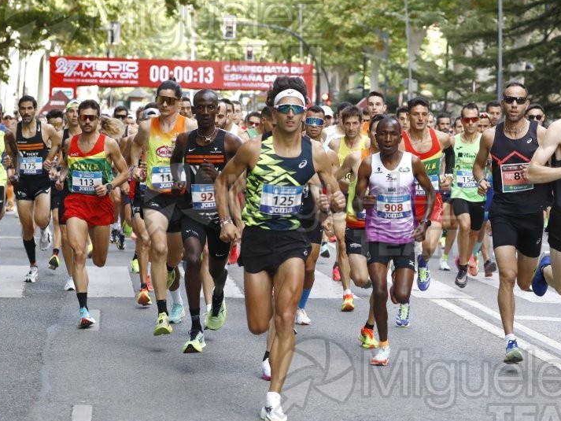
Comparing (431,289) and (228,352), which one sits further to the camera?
(431,289)

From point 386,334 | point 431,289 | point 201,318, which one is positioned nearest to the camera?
point 386,334

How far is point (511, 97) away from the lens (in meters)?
9.19

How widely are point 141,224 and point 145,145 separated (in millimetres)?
1734

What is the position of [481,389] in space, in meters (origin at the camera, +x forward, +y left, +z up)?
(7.78, -1.26, -1.12)

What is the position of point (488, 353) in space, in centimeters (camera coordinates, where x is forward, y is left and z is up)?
(921, -154, -106)

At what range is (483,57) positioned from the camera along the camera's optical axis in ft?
142

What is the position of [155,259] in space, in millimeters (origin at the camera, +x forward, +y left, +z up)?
(9849, 986, -385)

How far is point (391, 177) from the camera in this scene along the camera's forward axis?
30.1 ft

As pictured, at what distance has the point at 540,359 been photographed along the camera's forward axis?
897 cm

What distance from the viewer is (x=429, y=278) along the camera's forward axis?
41.0 feet

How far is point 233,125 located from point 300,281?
6.42 meters

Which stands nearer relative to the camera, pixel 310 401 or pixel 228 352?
pixel 310 401

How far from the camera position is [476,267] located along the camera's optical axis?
15.1m

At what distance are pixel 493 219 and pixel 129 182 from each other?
7429mm

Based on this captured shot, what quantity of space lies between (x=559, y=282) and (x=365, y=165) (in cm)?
165

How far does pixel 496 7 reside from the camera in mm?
41870

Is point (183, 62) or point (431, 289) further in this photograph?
point (183, 62)

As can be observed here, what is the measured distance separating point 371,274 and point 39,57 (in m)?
58.6

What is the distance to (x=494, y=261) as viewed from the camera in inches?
624

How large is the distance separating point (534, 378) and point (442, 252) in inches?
371

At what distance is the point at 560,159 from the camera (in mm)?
8518

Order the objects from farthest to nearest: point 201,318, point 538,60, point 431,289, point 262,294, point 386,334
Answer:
point 538,60 > point 431,289 > point 201,318 > point 386,334 > point 262,294
